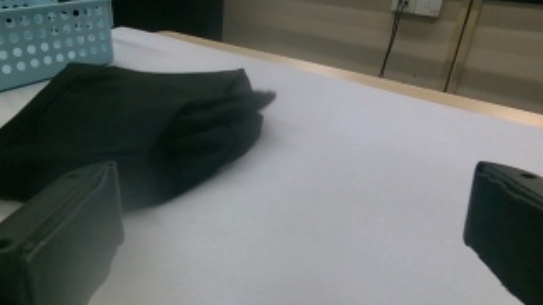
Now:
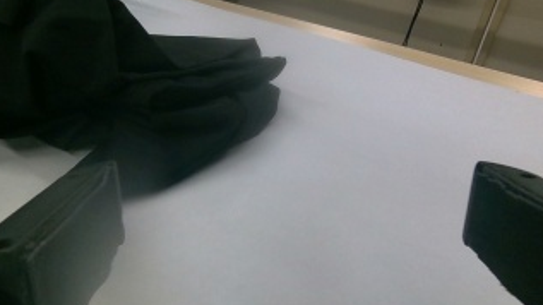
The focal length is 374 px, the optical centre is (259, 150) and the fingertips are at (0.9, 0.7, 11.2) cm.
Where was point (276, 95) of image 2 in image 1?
[260, 121]
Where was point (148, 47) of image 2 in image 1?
[145, 80]
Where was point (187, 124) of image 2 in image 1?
[182, 146]
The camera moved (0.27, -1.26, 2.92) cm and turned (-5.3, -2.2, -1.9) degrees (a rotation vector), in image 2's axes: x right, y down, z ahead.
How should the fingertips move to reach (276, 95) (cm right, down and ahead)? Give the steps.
In image 1: (260, 121)
Lens distortion: small
Without the rotation = (260, 121) rotated by (5.3, 2.2, 1.9) degrees = (276, 86)
Parallax in y = 86 - 95 = -9 px, too small to triangulate
Estimated depth ≈ 30.3 cm
Right of the camera = (x - centre x) * depth / focal length = (276 - 259) * 30.3 / 374 = 1.4 cm
Down from the camera = (y - centre y) * depth / focal length = (95 - 150) * 30.3 / 374 = -4.5 cm
From the fingertips = (right, down, depth) - fingertips = (1.4, -4.5, 30.3) - (0.9, 0.7, 11.2) = (0.5, -5.2, 19.1) cm
Is that point where the fingertips would close? no
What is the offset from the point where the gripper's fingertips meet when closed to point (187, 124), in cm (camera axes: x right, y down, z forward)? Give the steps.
In image 1: (182, 146)
Lens distortion: small
Without the rotation = (182, 146) rotated by (5.3, 2.2, 1.9) degrees = (197, 109)
Parallax in y = 109 - 124 = -15 px
Pixels from centre = 109 - 150 = -41 px
Depth = (focal length * move down - pixels from centre * move ahead) / parallax = (374 * (-1.26) - (-41) * 2.92) / (-15) = (-471.24 - (-119.72)) / (-15) = -351.52 / (-15) = 23.4 cm
Right of the camera = (x - centre x) * depth / focal length = (187 - 259) * 23.4 / 374 = -4.5 cm
Down from the camera = (y - centre y) * depth / focal length = (124 - 150) * 23.4 / 374 = -1.6 cm
From the fingertips = (right, down, depth) - fingertips = (-4.5, -1.6, 23.4) - (0.9, 0.7, 11.2) = (-5.4, -2.3, 12.2) cm
Is that point where the fingertips would close? no
